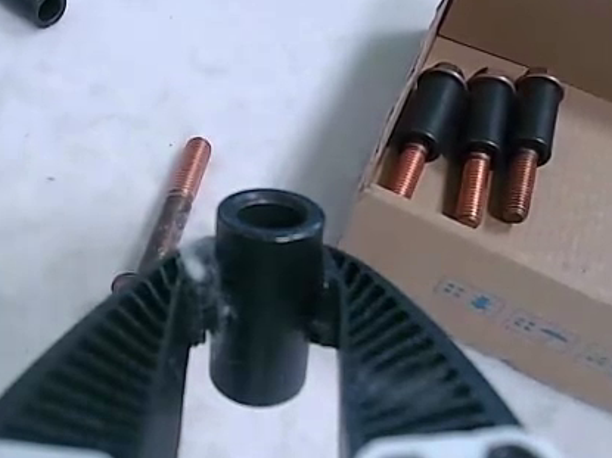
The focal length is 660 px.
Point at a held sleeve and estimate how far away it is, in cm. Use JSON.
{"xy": [269, 246], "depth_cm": 11.6}
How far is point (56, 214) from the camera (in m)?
0.22
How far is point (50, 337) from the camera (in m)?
0.20
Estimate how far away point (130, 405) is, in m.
0.09
